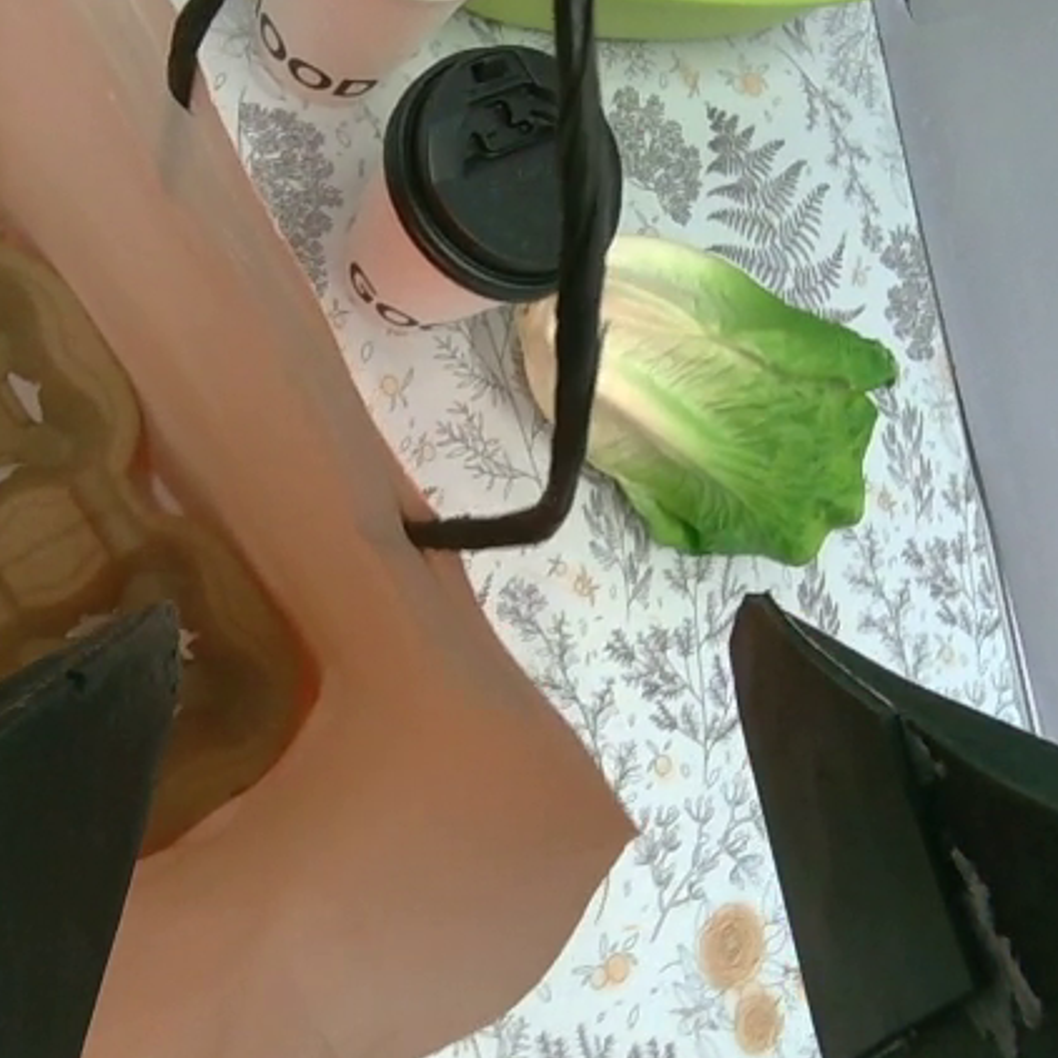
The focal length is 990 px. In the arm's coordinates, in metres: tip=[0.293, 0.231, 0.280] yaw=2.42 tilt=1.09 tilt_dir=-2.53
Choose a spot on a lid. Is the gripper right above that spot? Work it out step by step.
Lid: pixel (472, 144)
Where the gripper would land: (181, 645)
Gap right in the picture ≈ 0.069 m
Gap up in the picture ≈ 0.168 m
Picture right, in the arm's axes = (cos(yaw), sin(yaw)) = (cos(2.42), sin(2.42)) = (-0.751, 0.661)
Picture up, in the arm's axes = (-sin(yaw), cos(yaw)) = (-0.661, -0.751)
Move = gap right × picture right + gap up × picture up = 0.069 × (-0.751, 0.661) + 0.168 × (-0.661, -0.751) = (-0.163, -0.081) m
New position = tip + move = (0.293, 0.231) + (-0.163, -0.081) = (0.130, 0.150) m
Distance to move = √((-0.163)² + (-0.081)²) = 0.182 m
Lined up (within 0.02 m)? 0.182 ≥ 0.02, so no
